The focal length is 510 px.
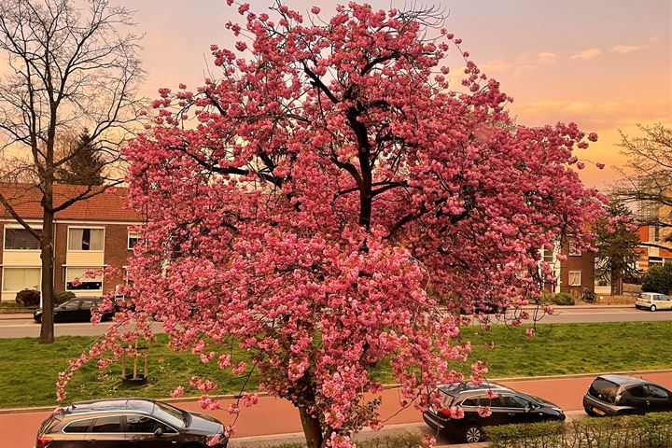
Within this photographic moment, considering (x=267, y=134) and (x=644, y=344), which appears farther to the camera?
(x=644, y=344)

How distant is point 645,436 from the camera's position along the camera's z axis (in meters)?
11.8

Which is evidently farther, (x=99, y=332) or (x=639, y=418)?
(x=99, y=332)

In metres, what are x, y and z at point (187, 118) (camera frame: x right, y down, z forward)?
(-3.18, -2.26, 10.98)

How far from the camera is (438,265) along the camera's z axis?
33.7 ft

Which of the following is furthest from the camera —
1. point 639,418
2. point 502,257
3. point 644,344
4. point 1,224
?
point 1,224

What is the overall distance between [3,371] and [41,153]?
8.52 m

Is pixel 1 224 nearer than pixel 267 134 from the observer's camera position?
No

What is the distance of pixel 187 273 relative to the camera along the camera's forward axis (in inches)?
343

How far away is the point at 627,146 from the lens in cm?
2506

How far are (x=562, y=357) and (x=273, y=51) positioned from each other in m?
17.4

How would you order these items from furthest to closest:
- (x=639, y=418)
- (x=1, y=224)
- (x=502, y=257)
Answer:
(x=1, y=224) → (x=639, y=418) → (x=502, y=257)

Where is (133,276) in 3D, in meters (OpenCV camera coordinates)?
(-4.05, 1.06, 10.31)

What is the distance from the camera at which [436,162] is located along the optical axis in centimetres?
935

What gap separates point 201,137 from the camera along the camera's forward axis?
10289 mm

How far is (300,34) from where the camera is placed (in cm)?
1048

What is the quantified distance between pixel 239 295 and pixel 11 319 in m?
28.3

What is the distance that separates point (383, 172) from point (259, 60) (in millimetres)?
3540

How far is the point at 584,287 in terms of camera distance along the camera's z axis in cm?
4525

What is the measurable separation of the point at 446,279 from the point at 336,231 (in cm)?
238

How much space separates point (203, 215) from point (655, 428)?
1133 centimetres

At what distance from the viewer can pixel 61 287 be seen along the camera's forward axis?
116 ft

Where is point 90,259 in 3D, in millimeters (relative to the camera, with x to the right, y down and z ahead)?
(-17451, 2484, 36500)
